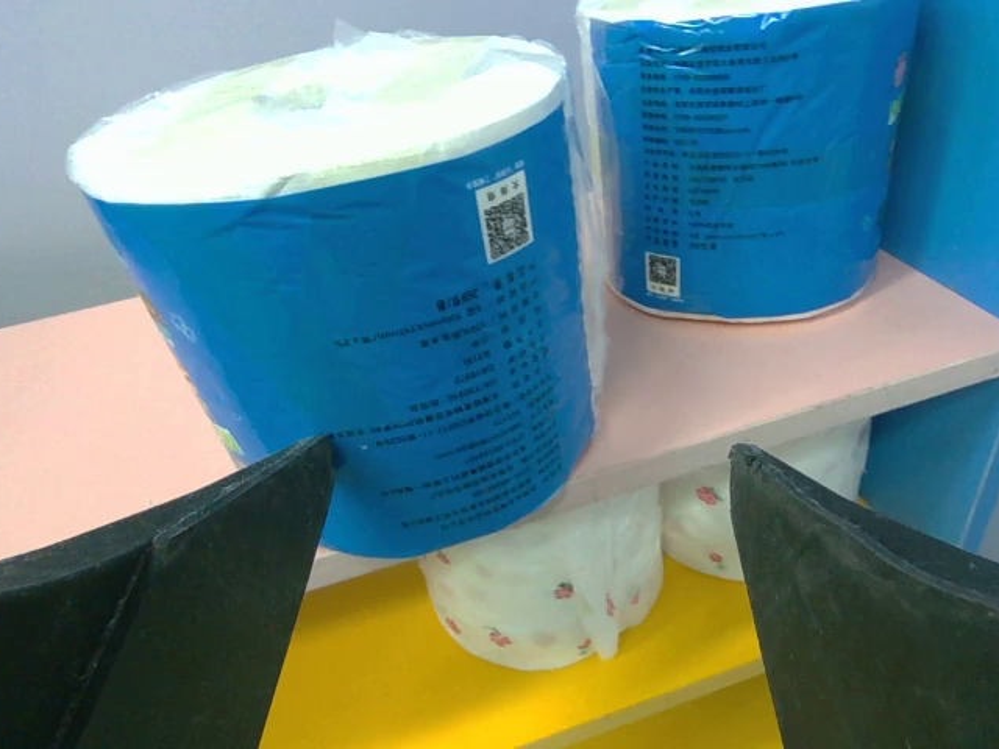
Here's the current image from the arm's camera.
left/right distance from the fingertips to the blue-wrapped cylindrical paper towel roll at x=330, y=188
Roughly is fine. Tell me briefly.
Close to 0.03 metres left.

For the next grasp on the yellow board at x=384, y=687, shift left or shift right? Tell me briefly.
Easy: left.

